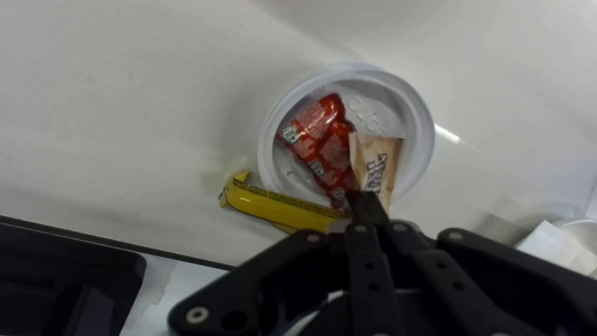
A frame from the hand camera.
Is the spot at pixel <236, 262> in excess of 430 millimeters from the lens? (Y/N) N
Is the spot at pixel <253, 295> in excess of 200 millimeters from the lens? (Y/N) N
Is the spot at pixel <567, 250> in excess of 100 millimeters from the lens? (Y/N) Y
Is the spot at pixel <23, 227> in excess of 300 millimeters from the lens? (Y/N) N
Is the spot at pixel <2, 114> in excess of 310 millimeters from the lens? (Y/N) N
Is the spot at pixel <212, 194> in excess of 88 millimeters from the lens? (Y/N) Y
